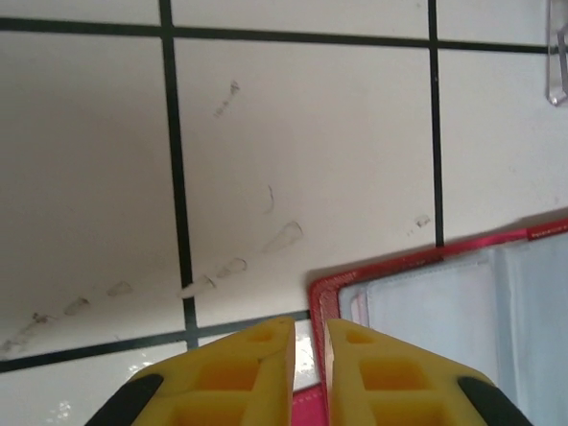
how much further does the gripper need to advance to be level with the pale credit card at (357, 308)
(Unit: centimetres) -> 4.3 cm
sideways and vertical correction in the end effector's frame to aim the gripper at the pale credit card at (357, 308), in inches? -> right 0.7 in and down 1.2 in
